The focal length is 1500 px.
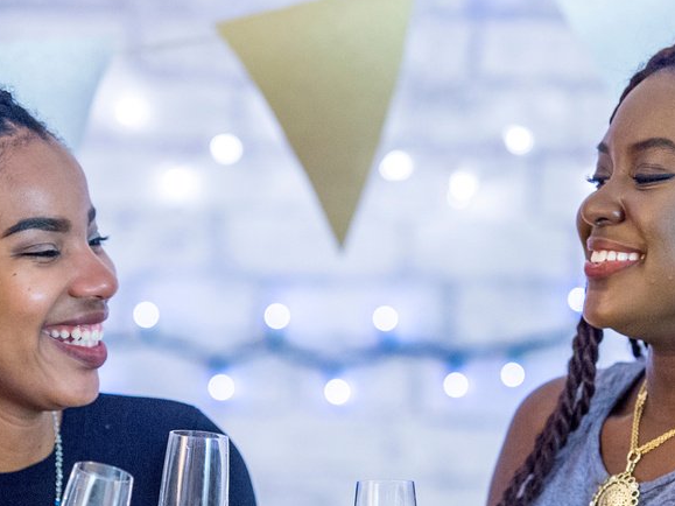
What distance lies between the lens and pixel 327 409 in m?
2.98

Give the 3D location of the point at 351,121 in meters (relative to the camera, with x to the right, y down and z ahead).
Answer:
(0.02, -0.23, 2.70)

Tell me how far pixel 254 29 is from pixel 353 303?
60 centimetres

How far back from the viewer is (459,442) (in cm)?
295

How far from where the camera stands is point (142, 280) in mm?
3004

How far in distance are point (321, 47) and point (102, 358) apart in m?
0.97

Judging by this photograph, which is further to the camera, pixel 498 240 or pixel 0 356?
pixel 498 240

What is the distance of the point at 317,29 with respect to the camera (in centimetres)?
269

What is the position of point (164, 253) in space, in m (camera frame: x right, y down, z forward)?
(-0.35, 0.00, 3.01)

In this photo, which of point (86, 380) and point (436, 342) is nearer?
point (86, 380)

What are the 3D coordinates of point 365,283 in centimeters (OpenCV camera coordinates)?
(6, 6, 299)

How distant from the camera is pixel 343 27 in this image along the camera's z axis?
269 centimetres

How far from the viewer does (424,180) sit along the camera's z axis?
118 inches

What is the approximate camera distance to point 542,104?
9.80 feet

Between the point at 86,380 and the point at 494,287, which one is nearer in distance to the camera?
the point at 86,380

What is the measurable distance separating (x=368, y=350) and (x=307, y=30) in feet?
2.19

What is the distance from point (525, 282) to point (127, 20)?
96 centimetres

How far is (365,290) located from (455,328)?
194 millimetres

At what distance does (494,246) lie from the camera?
298 cm

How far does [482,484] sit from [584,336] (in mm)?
998

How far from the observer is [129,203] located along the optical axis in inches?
119
